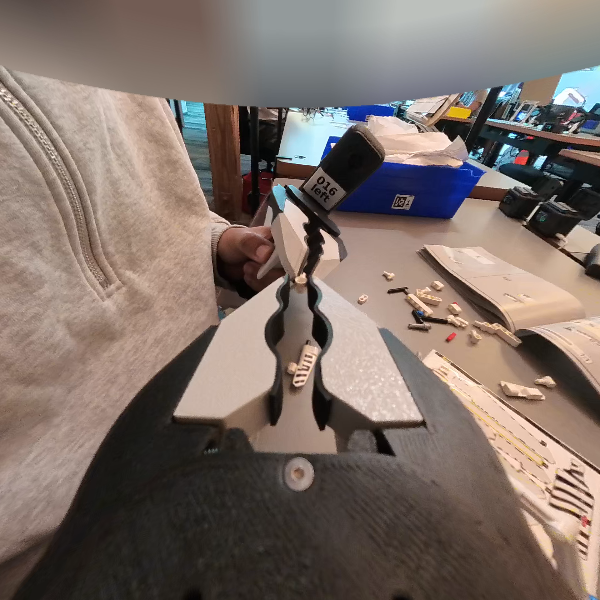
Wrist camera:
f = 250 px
Question: I'm trying to figure out how much farther back the blue bin at pixel (406,188) is than pixel (95,173). Any idea? No need to be exact.
Answer: 13 inches

Question: Depth of the open booklet at pixel (503,285) minus depth of pixel (581,481)? No need to be exact.
Answer: 6 inches

Question: Depth estimate for pixel (84,318), please. No need to be exact.
Answer: 6 inches

Question: between pixel (20,152) and pixel (521,415) which is further from camera
Answer: pixel (521,415)

Question: How far from the camera would you say pixel (307,380) is? No need to be exact.
Answer: 9 inches

Question: For this image, determine the depth of pixel (249,243). No need to be exact.
Answer: 9 inches

